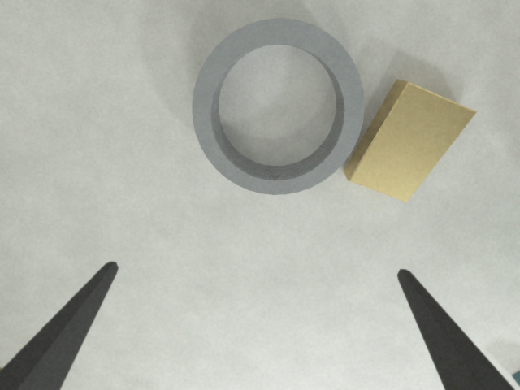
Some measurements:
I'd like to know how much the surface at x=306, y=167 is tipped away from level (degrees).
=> 89
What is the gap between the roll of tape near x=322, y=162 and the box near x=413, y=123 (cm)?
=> 1.1
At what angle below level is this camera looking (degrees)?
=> 60
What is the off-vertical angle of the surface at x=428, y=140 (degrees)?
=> 90
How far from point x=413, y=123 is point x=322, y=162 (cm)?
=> 5.5
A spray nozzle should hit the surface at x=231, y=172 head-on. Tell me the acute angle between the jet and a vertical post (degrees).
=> 0
